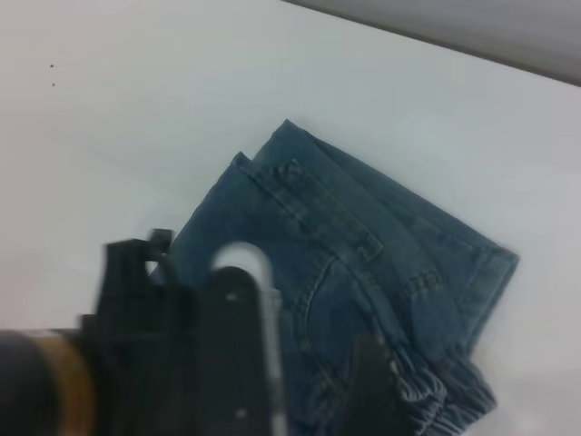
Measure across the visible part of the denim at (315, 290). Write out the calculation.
True span ~ 28.7 cm
Opposite edges: (192, 216), (494, 399)
Span in pixels = sqrt((494 - 192)**2 + (399 - 216)**2) = 353 px
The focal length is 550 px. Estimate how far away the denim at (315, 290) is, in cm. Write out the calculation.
Depth = focal length * true span / span in pixels = 550 * 28.7 / 353 = 44.7 cm
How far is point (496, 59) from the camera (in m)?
0.520
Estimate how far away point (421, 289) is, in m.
0.420
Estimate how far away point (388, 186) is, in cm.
46.0
